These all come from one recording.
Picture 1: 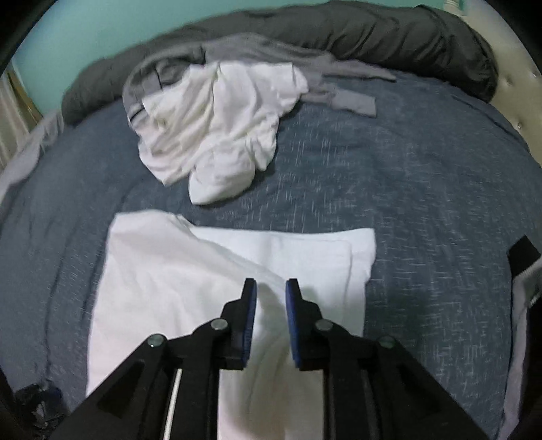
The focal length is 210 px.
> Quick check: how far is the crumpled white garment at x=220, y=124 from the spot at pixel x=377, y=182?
19.8 cm
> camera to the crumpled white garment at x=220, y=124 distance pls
23.1 cm
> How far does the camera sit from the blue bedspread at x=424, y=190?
18.6 cm
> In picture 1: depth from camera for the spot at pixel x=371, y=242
15.3 cm
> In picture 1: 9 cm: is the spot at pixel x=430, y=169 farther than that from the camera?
Yes
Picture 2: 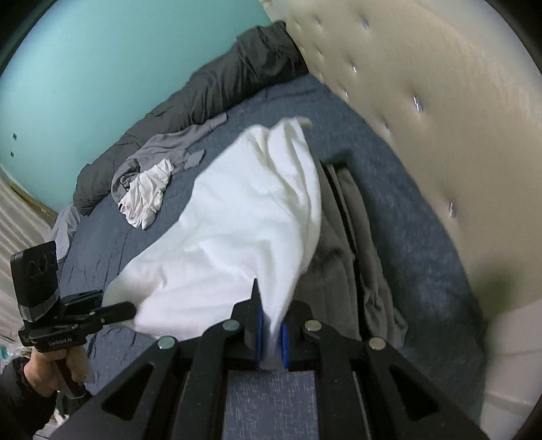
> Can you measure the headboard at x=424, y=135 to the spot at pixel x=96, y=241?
128.9 cm
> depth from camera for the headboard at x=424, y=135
18.6 cm
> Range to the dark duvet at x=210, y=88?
69.2 cm
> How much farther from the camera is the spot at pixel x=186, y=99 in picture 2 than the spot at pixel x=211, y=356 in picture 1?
68.9 cm
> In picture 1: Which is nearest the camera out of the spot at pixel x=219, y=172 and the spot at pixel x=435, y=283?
The spot at pixel x=435, y=283
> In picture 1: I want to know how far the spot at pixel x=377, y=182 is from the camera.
19.9 cm
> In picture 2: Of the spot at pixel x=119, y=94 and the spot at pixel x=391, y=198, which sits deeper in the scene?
The spot at pixel x=119, y=94
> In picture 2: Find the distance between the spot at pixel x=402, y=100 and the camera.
19.3 cm
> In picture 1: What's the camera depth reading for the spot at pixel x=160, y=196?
22.8 cm
